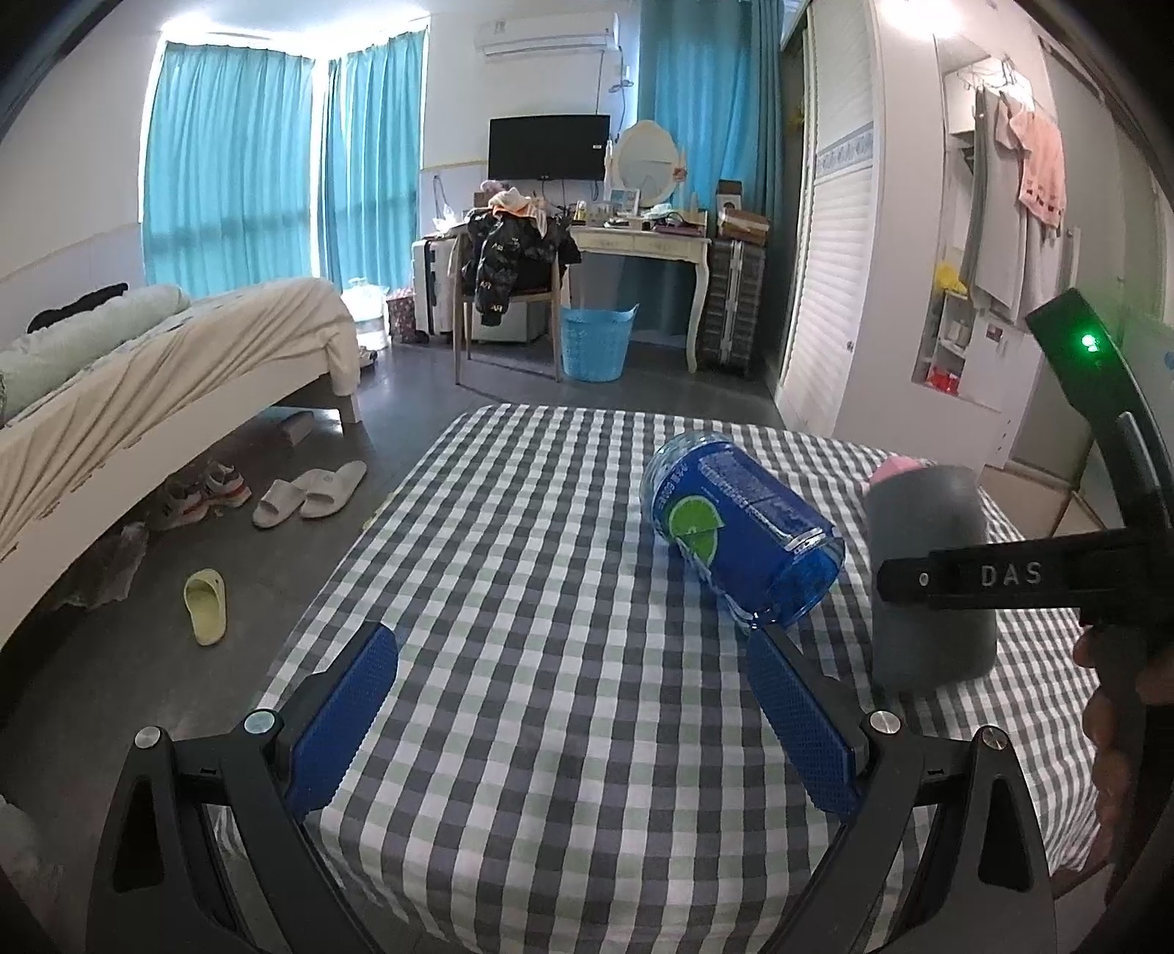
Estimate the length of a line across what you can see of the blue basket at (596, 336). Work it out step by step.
Physical size ≈ 29.9 cm
Opposite edges: (561, 346), (628, 343)
Apparent size = √((628 − 561)² + (346 − 343)²) = 67 px
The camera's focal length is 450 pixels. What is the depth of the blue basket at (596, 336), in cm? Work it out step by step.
Distance from the camera = focal length × physical size ÷ apparent size = 450 × 29.9 ÷ 67 = 200.8 cm
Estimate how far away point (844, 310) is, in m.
1.05
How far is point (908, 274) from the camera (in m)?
0.81
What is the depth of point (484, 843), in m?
0.13
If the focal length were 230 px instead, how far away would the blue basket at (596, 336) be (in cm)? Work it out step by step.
Distance from the camera = focal length × physical size ÷ apparent size = 230 × 29.9 ÷ 67 = 102.6 cm
